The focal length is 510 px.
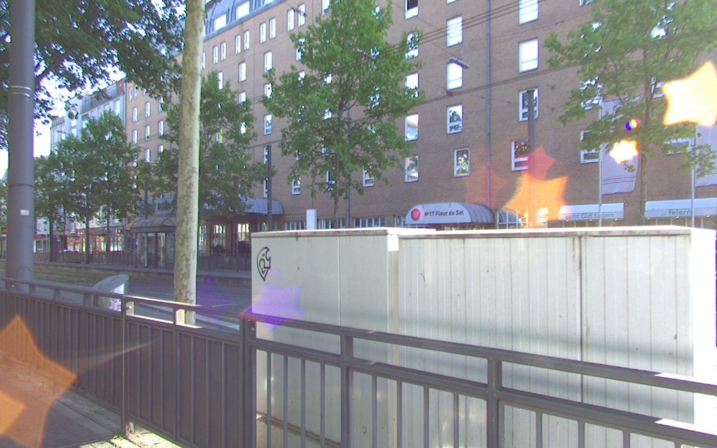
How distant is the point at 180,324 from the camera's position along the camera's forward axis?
370 inches

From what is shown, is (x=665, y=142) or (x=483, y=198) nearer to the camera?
(x=665, y=142)

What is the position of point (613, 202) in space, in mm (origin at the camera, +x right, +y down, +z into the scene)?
(12953, -1037, 26683)

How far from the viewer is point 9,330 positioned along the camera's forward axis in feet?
17.9

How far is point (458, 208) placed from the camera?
29428 mm

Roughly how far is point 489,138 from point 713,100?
57.8 ft

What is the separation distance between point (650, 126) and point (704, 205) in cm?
1380

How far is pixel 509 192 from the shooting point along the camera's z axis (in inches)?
1198

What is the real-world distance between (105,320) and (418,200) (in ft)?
88.5

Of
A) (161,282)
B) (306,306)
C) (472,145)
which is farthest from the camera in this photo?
(472,145)

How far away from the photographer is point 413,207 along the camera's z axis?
31473mm

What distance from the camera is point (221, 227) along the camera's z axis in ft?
166

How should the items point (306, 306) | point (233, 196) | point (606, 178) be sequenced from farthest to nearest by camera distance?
point (233, 196)
point (606, 178)
point (306, 306)

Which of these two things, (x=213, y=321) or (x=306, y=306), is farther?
(x=306, y=306)

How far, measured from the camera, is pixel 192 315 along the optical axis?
34.1 feet

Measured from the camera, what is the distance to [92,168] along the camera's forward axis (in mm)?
36838

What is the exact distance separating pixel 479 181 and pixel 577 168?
19.0 ft

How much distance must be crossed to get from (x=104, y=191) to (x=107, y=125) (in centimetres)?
501

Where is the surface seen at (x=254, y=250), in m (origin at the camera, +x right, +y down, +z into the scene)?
(-0.63, 0.15, 3.06)

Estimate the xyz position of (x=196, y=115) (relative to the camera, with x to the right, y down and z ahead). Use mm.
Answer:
(-1334, -868, 4206)

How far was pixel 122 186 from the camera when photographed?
39443 millimetres

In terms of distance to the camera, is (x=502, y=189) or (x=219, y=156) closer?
(x=219, y=156)

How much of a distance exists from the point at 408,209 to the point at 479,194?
5.31 metres
